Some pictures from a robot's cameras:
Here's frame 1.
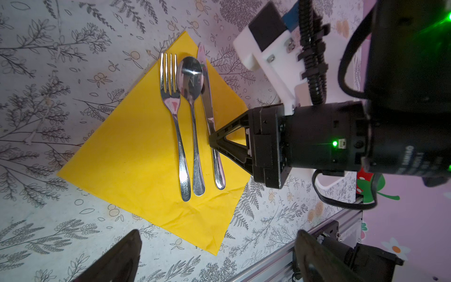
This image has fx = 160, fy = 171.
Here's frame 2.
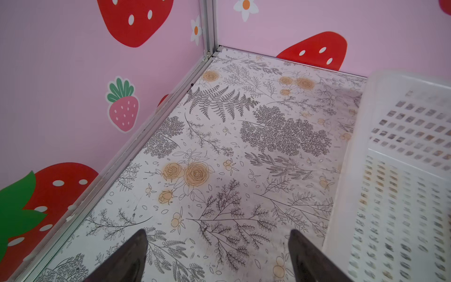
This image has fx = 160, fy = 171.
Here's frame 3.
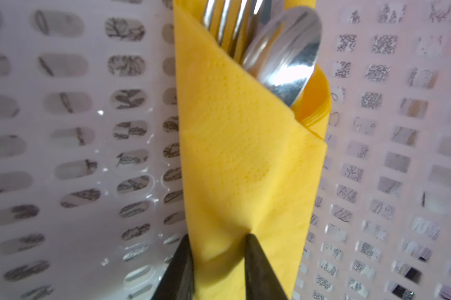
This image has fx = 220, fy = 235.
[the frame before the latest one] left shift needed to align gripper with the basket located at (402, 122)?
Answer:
no
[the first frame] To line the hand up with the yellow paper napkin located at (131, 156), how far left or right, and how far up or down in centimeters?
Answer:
left 9.3, up 0.3
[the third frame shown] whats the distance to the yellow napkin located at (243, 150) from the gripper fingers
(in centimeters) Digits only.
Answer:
4.9
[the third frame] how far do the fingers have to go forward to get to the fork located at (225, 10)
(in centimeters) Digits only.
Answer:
1.0
